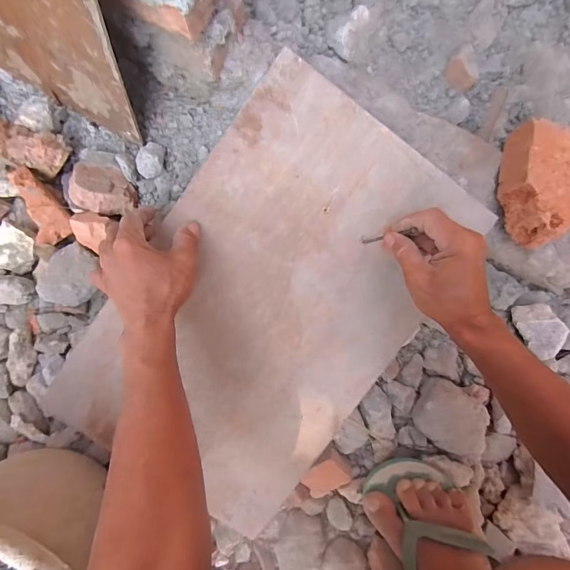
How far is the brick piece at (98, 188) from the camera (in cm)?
45.3
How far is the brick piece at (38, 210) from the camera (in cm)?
45.1
